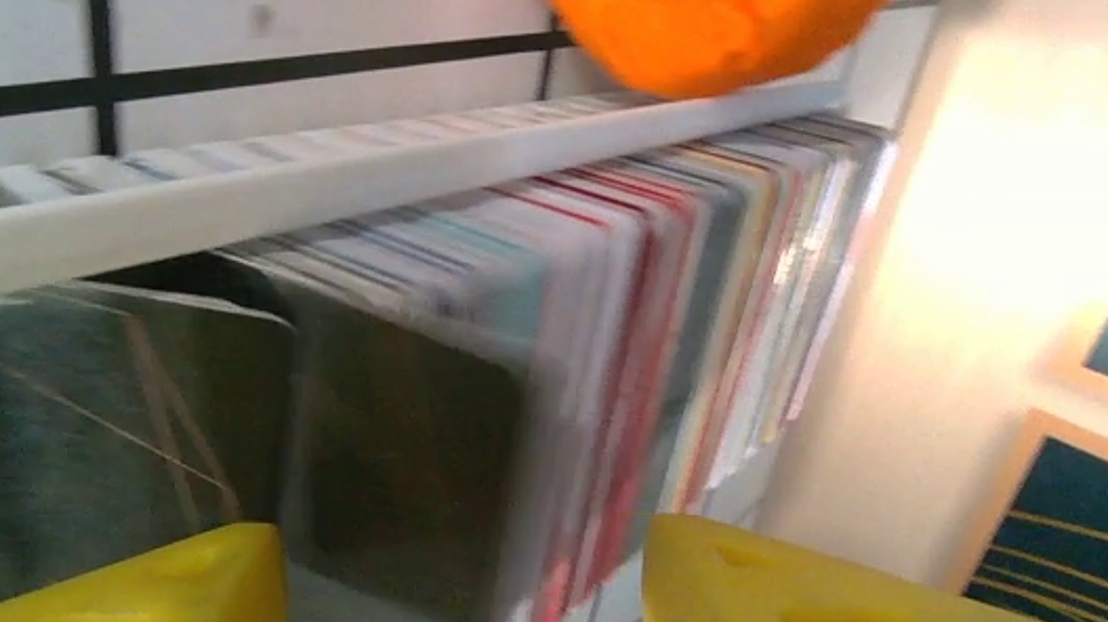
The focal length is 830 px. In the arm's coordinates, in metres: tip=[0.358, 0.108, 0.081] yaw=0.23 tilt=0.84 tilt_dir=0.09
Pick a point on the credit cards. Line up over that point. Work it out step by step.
Credit cards: at (610, 309)
Where the gripper would land: (396, 514)
Gap right in the image ~ 0.041 m
Gap up in the image ~ 0.009 m
Image right, in the arm's axes = (cos(yaw), sin(yaw)) = (cos(0.23), sin(0.23)) = (0.974, 0.228)
Image up, in the arm's axes = (-sin(yaw), cos(yaw)) = (-0.228, 0.974)
Move = gap right * image right + gap up * image up = 0.041 * (0.974, 0.228) + 0.009 * (-0.228, 0.974) = (0.038, 0.018) m
Goal = tip + move = (0.358, 0.108) + (0.038, 0.018) = (0.396, 0.126) m
Length of the move = sqrt(0.038**2 + 0.018**2) = 0.042 m
Already lined up (within 0.02 m)? 0.042 >= 0.02, so no
